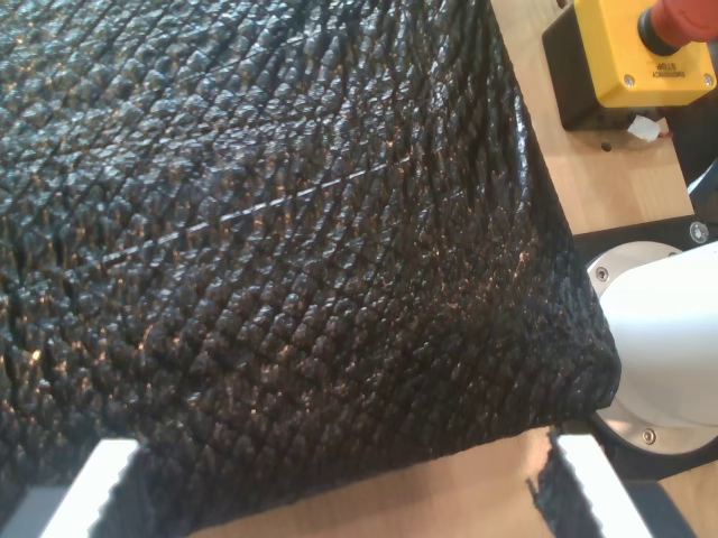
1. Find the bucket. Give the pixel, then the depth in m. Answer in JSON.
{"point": null, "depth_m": null}
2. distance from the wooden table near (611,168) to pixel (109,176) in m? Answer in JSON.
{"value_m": 0.317}
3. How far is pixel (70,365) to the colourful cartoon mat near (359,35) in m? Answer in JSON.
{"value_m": null}
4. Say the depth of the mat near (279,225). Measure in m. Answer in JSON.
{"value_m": 0.259}
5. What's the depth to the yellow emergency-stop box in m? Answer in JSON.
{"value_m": 0.392}
